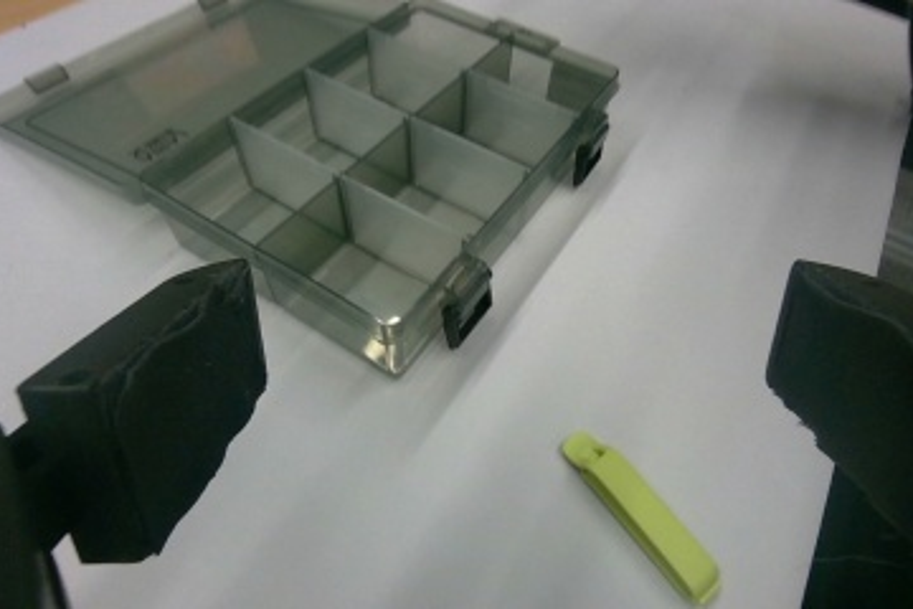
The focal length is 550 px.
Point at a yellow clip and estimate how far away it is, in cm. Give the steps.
Position in the image: (673, 549)
Edges: (628, 529), (661, 501)
Apparent size = √((661 − 628)² + (529 − 501)²) = 43 px
Physical size ≈ 1.5 cm
Distance = focal length × physical size ÷ apparent size = 550 × 1.5 ÷ 43 = 19.2 cm
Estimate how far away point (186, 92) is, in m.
0.317
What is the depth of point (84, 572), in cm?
17.3
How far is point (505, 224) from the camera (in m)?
0.228
